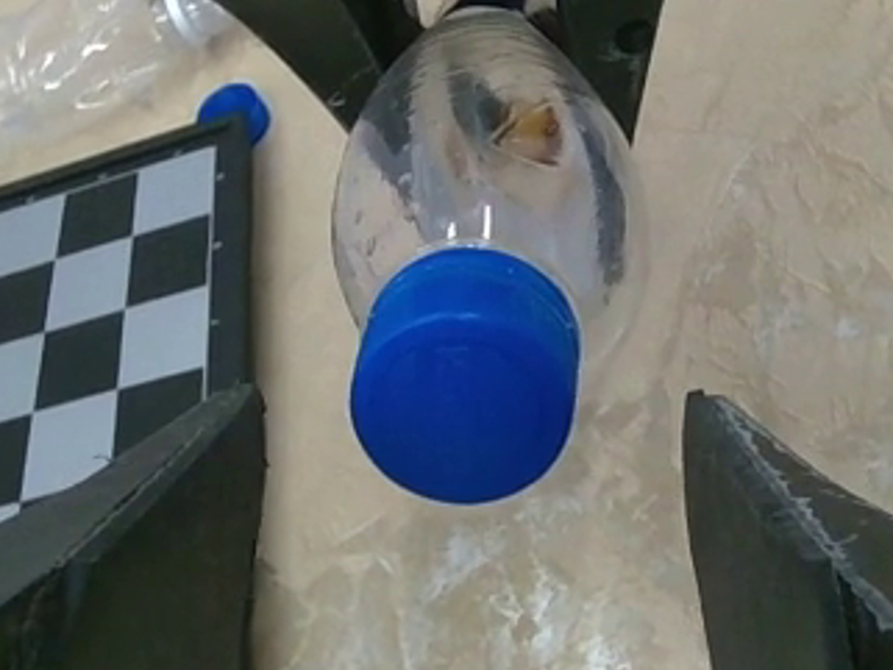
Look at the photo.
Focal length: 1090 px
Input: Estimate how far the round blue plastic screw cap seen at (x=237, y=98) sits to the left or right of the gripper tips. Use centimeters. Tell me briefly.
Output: 11.8 cm to the left, roughly.
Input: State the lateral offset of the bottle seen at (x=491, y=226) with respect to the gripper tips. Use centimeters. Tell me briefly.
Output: 0.3 cm to the right, roughly.
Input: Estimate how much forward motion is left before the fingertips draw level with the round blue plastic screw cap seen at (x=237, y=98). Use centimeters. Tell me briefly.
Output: 28.6 cm in the pointing direction.
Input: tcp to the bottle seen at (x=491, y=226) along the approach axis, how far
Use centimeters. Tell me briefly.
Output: 2.5 cm forward.
